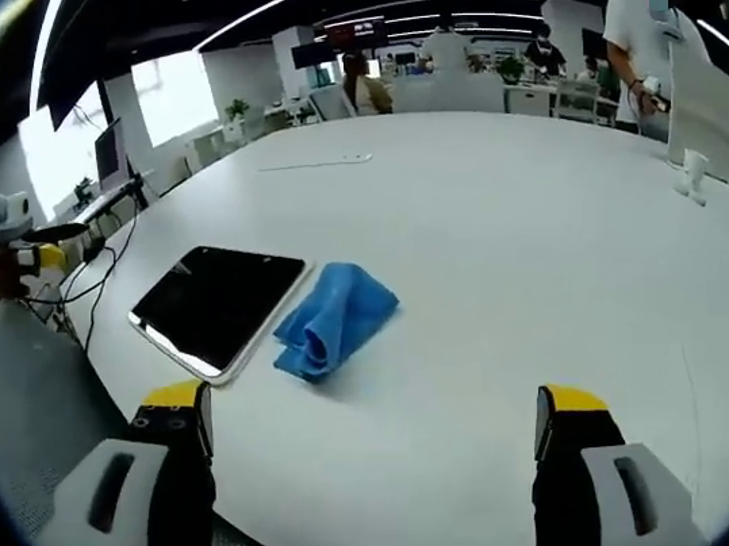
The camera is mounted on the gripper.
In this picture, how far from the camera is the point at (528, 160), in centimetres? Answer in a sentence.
From the lens, the point at (528, 160) is about 44.9cm away.
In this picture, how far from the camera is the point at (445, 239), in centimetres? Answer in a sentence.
From the lens, the point at (445, 239) is about 29.3cm away.
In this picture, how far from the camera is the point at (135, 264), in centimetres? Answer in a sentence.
From the lens, the point at (135, 264) is about 40.3cm away.
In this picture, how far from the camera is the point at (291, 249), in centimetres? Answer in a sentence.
From the lens, the point at (291, 249) is about 33.1cm away.
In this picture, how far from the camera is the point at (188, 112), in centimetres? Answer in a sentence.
From the lens, the point at (188, 112) is about 345.8cm away.
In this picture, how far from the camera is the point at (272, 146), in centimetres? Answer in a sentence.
From the lens, the point at (272, 146) is about 91.0cm away.
